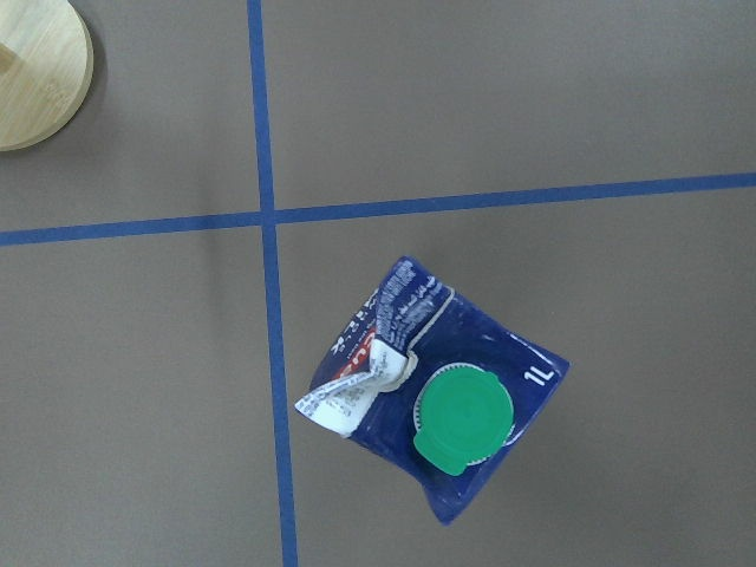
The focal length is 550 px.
Is the green cap seen at [466, 404] more than 0.5 inches in width? Answer: Yes
